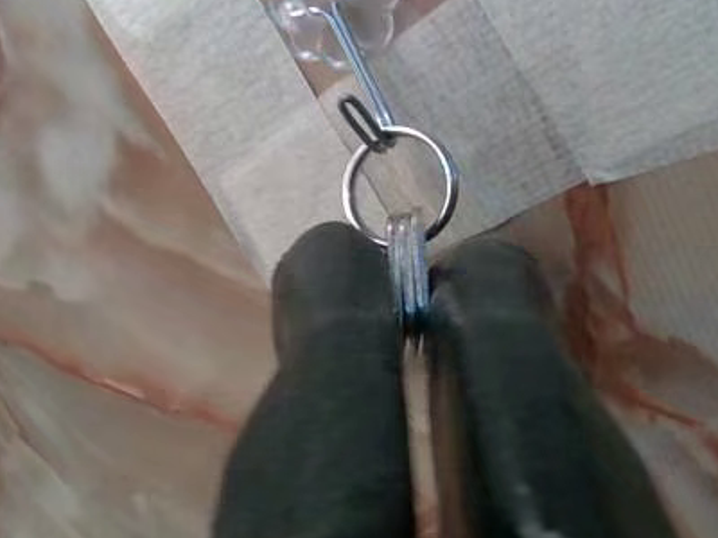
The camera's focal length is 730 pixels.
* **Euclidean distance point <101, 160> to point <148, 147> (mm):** 15
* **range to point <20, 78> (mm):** 152
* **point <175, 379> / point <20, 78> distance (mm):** 78
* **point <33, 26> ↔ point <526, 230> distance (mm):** 105
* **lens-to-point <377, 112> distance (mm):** 118
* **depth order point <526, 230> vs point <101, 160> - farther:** point <101, 160>
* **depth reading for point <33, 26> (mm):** 143
